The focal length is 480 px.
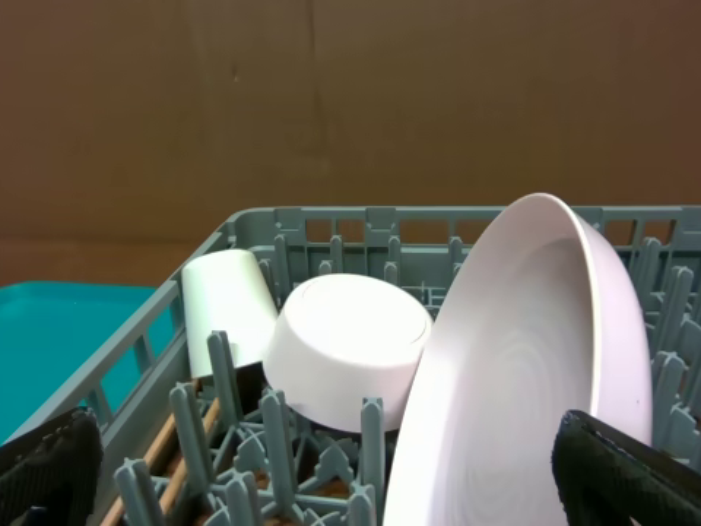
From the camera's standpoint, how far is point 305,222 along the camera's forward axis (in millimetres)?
477

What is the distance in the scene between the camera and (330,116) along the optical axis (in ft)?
1.861

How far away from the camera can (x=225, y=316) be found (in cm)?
32.9

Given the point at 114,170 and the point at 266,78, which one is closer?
the point at 266,78

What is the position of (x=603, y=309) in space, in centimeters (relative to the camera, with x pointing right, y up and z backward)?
(7.6, -1.4, -14.6)

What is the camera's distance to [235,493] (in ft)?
0.642

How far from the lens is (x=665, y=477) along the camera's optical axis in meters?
0.069

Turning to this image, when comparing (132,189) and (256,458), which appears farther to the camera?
(132,189)

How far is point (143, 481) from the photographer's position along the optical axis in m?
0.207

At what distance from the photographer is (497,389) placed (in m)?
0.238

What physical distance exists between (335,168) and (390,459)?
1.306ft

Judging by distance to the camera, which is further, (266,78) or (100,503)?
(266,78)

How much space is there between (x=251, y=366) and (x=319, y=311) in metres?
0.075

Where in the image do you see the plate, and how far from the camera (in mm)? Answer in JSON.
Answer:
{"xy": [535, 367], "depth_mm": 216}

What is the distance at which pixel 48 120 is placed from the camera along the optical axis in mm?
642

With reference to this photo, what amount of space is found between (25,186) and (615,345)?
82.0cm

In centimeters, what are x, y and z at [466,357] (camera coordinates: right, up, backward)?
(6.3, -5.1, -26.2)

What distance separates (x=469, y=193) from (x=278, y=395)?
1.341ft
